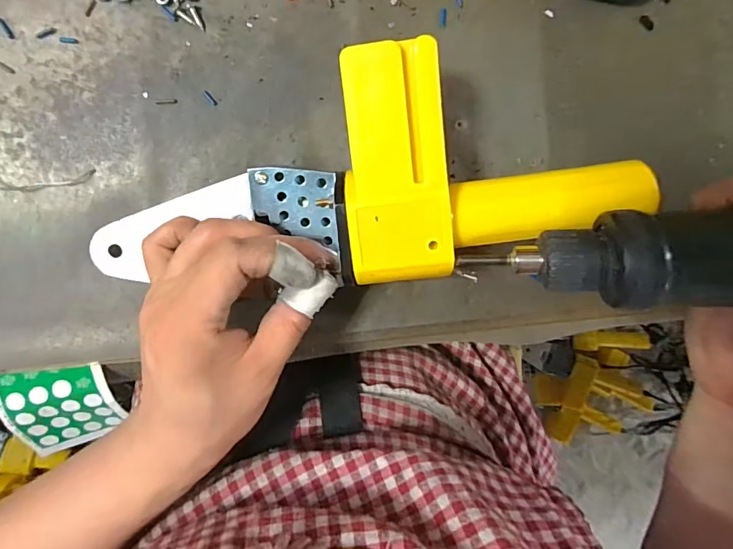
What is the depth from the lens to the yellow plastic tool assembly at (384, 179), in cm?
21.6
